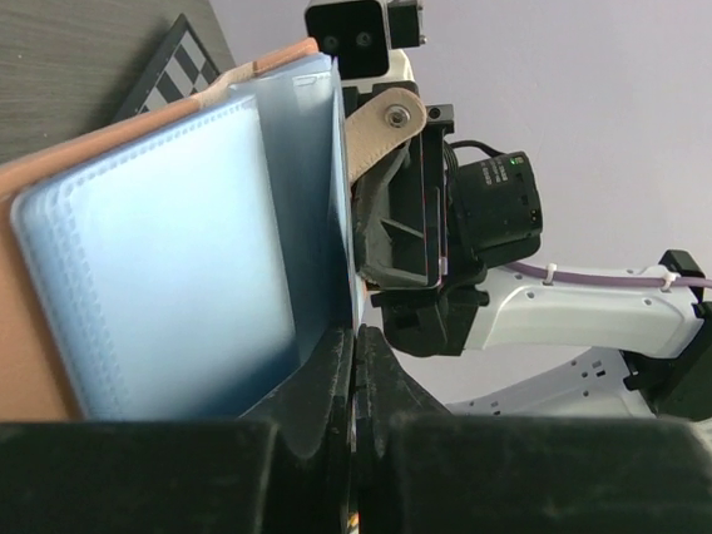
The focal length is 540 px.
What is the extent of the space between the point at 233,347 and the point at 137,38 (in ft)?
1.715

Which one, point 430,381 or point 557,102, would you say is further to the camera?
point 430,381

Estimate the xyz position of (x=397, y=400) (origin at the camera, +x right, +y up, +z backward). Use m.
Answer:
(0.007, -0.022, -0.089)

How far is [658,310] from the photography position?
40.3cm

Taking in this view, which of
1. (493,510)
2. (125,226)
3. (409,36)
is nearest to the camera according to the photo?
(493,510)

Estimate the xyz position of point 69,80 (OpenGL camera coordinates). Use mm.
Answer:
(-220, 143, -413)

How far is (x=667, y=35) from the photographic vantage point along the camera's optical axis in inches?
27.32

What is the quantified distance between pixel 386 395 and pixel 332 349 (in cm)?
3.0

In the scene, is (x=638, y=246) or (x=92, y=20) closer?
(x=92, y=20)

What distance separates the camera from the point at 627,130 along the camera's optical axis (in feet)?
2.399

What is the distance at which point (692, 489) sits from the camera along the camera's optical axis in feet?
0.102

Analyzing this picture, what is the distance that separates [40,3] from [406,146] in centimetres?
34.6

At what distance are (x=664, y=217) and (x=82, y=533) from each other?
0.857m

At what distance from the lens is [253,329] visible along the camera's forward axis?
11.7cm

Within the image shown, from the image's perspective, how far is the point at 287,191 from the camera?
0.405ft

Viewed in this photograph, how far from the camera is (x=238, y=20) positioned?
30.41 inches

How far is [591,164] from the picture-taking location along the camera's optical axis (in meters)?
0.750

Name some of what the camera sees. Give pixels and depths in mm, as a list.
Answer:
- card holder (118, 265): 80 mm
